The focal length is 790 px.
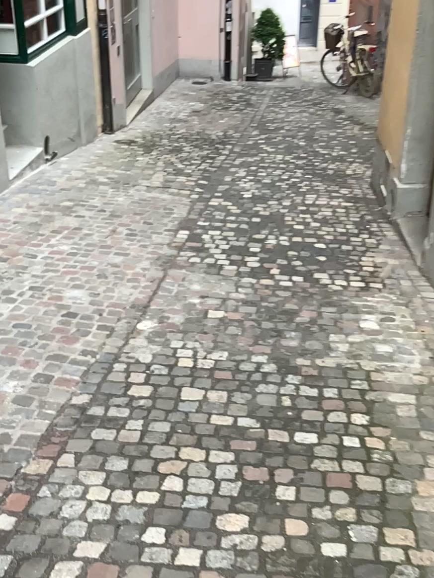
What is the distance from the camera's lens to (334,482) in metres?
2.78

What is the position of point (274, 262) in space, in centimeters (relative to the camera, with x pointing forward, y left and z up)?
(488, -35, 16)

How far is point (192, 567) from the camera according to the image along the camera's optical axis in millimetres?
2327

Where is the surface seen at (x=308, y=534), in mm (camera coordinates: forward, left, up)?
(2492, -292, -786)

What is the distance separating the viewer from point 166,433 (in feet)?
10.0

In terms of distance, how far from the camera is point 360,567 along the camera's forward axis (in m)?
2.35

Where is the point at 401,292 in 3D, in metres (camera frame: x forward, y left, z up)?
(4.55, -1.06, -0.02)

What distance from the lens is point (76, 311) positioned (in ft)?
13.5

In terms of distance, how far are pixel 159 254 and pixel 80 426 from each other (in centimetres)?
195

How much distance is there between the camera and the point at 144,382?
3.45 meters

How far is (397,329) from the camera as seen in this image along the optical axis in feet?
13.3

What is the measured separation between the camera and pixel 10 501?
2.62m

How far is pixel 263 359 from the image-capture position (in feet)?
12.2
